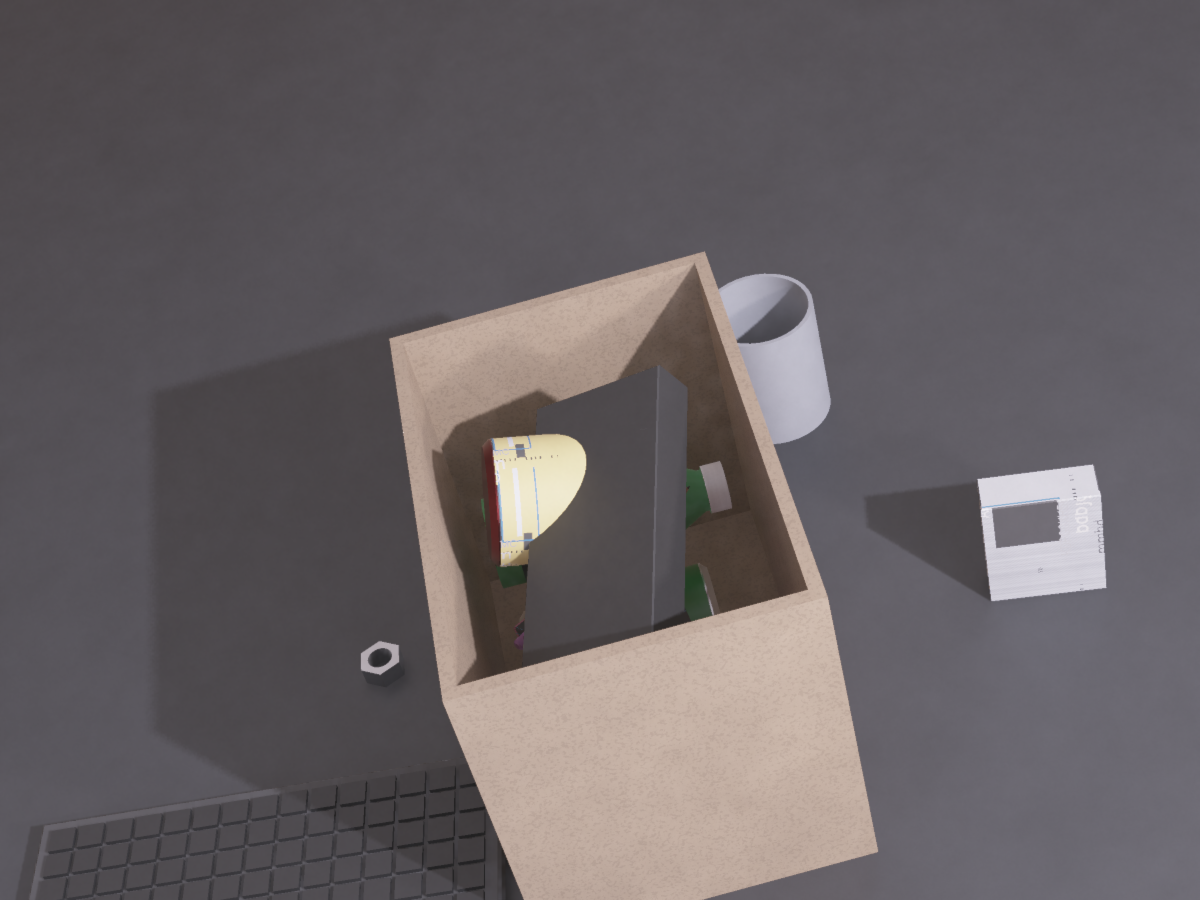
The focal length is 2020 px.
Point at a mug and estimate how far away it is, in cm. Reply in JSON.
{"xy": [784, 359], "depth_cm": 137.0}
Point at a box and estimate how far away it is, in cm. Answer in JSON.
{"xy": [613, 521], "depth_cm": 110.9}
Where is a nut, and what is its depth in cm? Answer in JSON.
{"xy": [379, 657], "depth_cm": 134.4}
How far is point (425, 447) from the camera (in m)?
1.19
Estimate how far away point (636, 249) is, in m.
1.62
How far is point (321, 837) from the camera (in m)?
1.23
